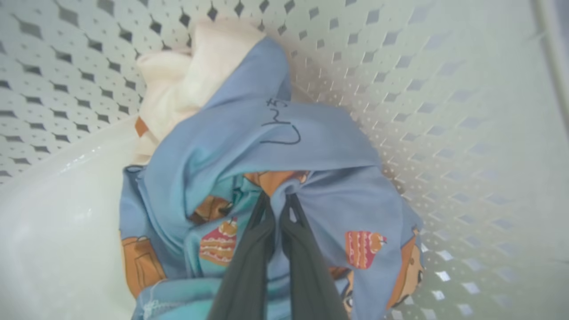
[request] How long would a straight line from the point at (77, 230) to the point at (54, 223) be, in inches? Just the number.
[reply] 0.5
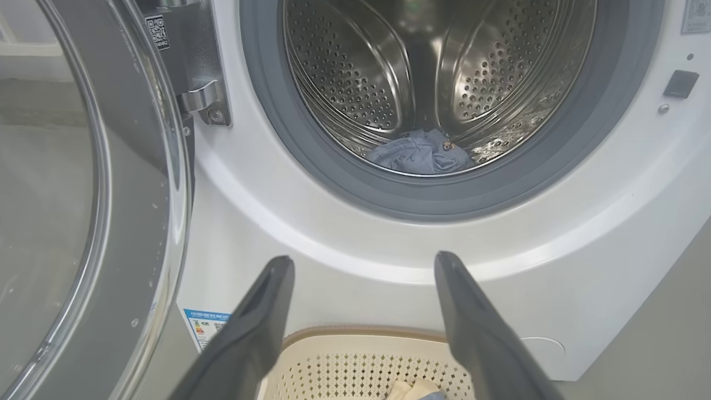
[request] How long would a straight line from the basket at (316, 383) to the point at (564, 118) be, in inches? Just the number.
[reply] 17.6
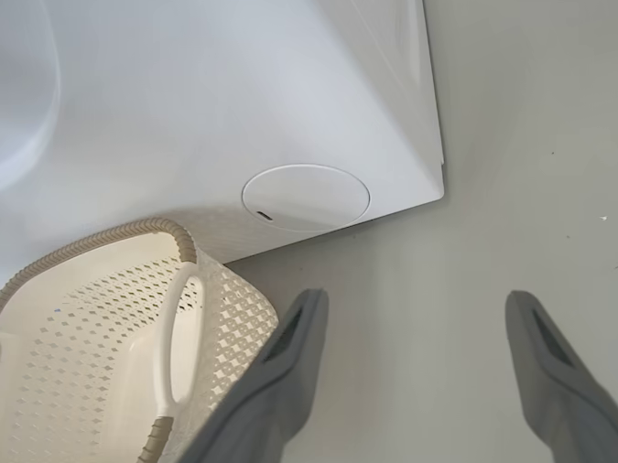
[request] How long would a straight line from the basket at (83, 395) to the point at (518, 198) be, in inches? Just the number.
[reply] 19.8
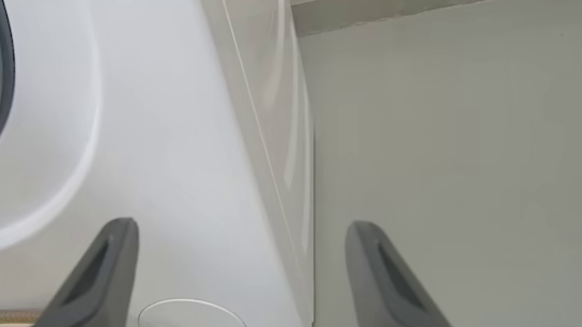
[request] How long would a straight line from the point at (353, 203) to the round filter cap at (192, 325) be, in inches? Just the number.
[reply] 11.2
